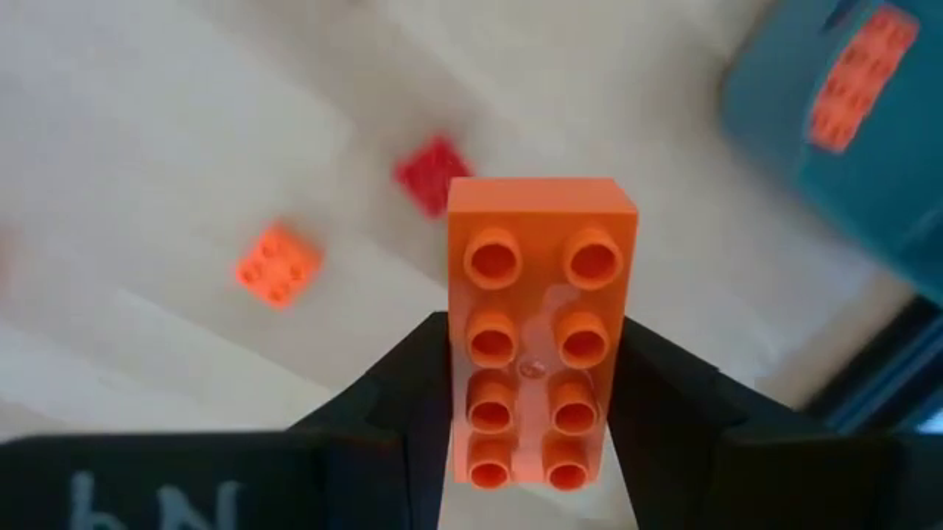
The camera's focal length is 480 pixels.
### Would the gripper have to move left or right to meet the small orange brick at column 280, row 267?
Left

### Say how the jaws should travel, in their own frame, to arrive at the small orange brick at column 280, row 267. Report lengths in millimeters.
Left by 105 mm / down by 29 mm / forward by 125 mm

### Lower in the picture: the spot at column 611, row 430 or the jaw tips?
The spot at column 611, row 430

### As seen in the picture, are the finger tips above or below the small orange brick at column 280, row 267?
Below

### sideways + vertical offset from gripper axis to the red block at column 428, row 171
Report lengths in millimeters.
Left by 31 mm / up by 16 mm

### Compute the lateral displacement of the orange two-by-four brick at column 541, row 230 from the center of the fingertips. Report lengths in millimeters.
Right by 1 mm

